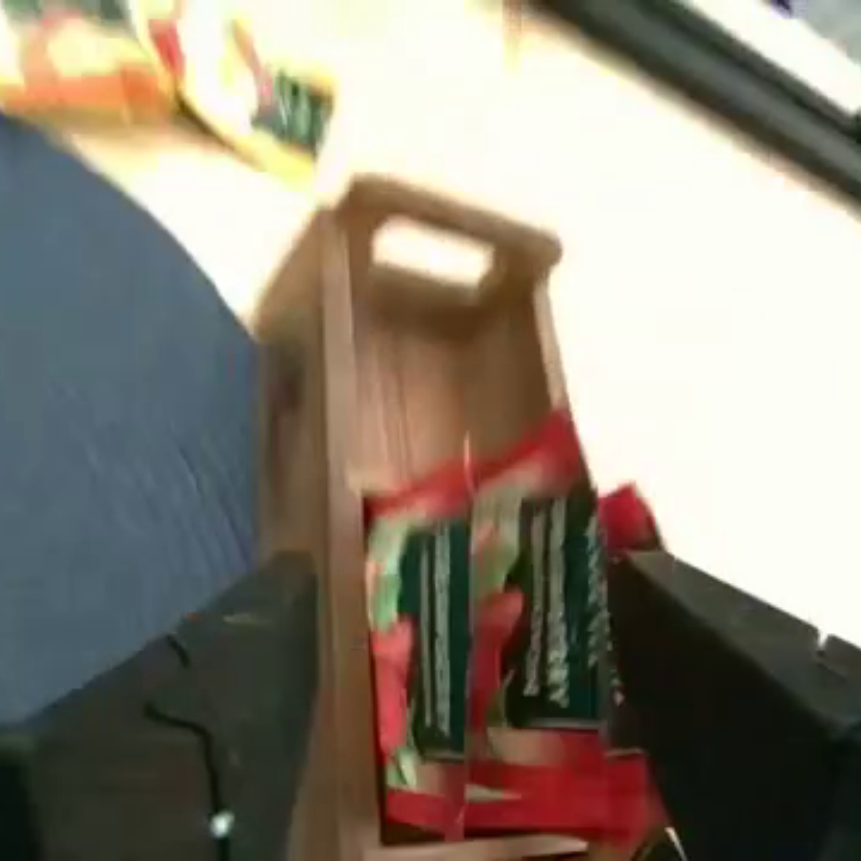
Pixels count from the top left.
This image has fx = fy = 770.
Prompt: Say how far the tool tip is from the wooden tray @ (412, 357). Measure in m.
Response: 0.147 meters

